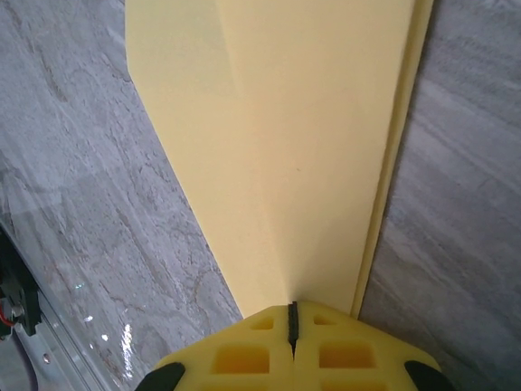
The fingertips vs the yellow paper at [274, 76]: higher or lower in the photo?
lower

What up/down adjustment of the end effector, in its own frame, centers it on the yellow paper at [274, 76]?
0.061 metres up

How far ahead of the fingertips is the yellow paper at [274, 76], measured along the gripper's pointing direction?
approx. 0.012 metres

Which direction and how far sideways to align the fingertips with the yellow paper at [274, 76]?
0.005 metres to the left

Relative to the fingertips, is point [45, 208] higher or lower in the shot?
higher

